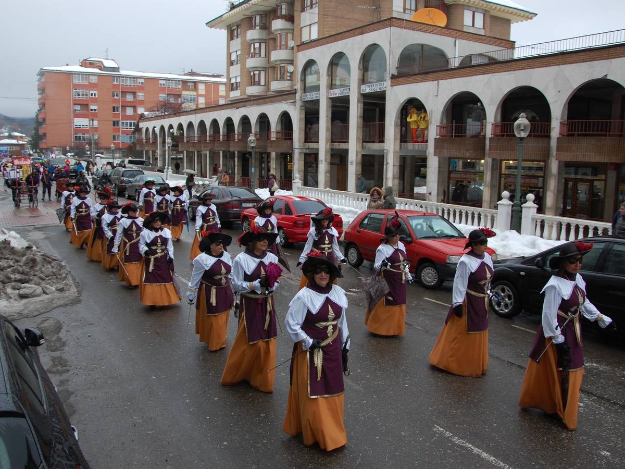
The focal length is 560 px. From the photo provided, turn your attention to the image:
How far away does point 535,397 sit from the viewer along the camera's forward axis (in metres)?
5.89

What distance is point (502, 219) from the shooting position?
1722cm

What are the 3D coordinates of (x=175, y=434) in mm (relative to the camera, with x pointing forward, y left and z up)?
(5435, 1342, -1959)

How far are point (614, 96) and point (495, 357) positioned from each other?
60.7ft

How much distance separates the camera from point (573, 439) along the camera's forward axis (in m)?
5.41

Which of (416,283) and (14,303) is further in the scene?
(416,283)

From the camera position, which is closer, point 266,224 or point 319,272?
point 319,272

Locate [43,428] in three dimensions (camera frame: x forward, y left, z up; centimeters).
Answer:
(326, 158, -114)

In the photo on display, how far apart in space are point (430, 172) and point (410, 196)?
455 centimetres

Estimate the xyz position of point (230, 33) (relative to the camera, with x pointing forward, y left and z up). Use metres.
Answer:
(54.32, 7.97, 19.64)

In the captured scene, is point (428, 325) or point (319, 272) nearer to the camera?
point (319, 272)

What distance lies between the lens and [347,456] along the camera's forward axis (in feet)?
16.5

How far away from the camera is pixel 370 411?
19.5 ft

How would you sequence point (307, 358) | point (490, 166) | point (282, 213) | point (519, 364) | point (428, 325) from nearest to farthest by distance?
point (307, 358) → point (519, 364) → point (428, 325) → point (282, 213) → point (490, 166)

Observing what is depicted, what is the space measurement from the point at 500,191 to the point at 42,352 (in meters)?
20.8

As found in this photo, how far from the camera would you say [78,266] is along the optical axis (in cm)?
1410

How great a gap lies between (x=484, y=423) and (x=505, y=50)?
94.2ft

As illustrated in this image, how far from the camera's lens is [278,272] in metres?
6.50

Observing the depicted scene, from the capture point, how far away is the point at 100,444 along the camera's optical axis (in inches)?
207

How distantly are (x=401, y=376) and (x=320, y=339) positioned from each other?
2.36m

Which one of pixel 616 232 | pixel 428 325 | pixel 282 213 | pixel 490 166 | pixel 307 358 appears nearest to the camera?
pixel 307 358

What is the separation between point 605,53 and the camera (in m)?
19.1

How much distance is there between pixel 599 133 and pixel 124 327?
17753 millimetres
